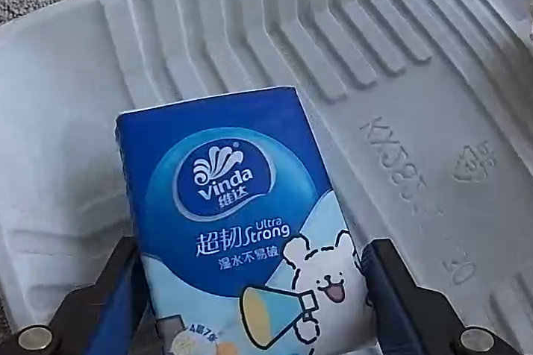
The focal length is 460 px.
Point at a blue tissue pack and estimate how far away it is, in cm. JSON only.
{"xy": [237, 230], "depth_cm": 10.4}
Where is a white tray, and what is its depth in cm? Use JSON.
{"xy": [405, 14], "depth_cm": 18.1}
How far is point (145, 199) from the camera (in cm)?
10.5
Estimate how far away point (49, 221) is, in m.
0.117
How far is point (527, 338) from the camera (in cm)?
12.4
